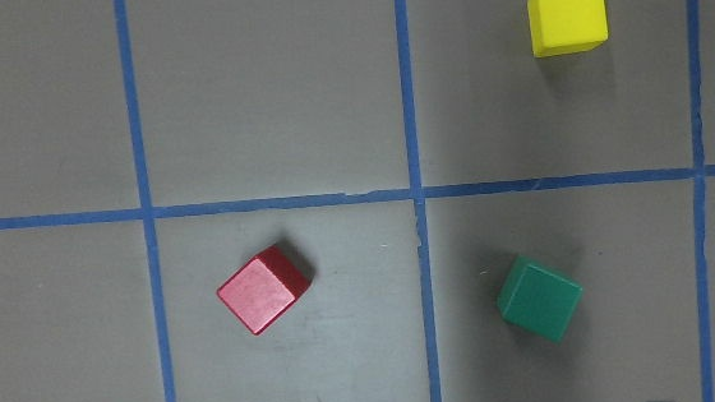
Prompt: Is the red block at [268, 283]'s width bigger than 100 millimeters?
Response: nope

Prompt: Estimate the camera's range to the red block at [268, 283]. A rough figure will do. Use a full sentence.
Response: Measured from the camera, the red block at [268, 283] is 474 millimeters away.

